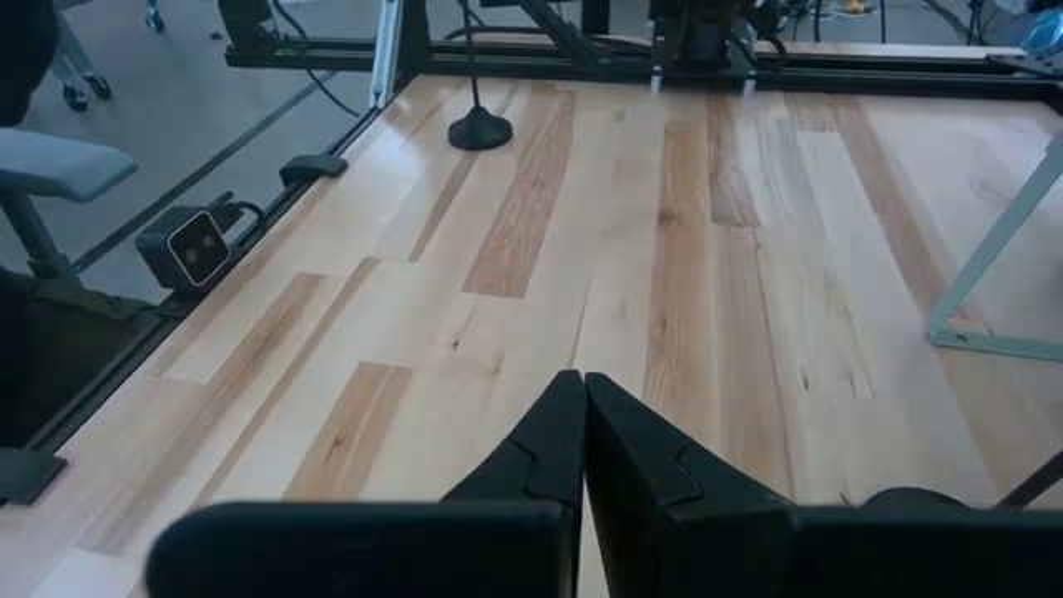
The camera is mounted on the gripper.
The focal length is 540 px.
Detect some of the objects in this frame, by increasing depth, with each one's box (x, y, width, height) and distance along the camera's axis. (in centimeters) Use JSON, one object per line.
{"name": "black camera", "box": [136, 206, 97, 85], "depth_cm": 36.3}
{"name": "black round antenna base", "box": [448, 106, 65, 45], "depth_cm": 53.6}
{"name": "gray office chair", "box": [0, 130, 138, 156], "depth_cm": 61.4}

